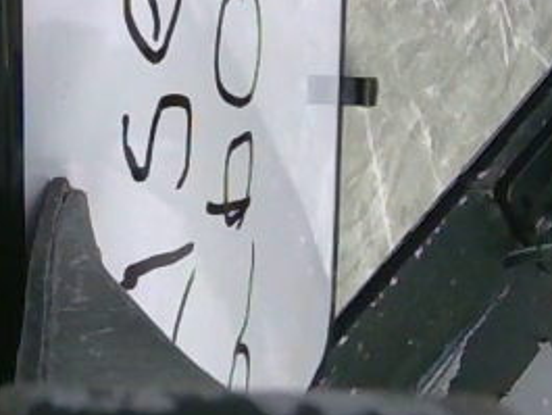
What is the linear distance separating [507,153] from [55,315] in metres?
0.453

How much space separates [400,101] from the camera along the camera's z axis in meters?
0.468

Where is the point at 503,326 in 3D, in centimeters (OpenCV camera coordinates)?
(11.9, 6.3, 54.3)

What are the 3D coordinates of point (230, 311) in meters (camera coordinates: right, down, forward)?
(-0.013, 0.028, 0.249)

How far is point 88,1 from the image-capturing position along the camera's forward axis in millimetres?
147

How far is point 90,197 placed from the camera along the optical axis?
0.157 metres

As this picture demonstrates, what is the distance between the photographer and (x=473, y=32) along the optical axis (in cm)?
49.0

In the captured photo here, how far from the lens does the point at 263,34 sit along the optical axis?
25.7 cm

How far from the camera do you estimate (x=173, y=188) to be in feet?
0.652

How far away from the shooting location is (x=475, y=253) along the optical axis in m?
0.518

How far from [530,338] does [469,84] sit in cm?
15.4

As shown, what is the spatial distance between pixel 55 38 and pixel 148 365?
7.4 centimetres

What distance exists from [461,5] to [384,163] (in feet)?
0.299

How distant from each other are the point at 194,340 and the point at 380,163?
26.1cm

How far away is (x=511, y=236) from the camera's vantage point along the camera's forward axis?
0.533m

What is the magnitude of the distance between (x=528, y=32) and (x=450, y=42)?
0.057 m

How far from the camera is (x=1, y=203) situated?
124 mm

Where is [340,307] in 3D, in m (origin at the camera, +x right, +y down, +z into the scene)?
(0.029, 0.048, 0.472)
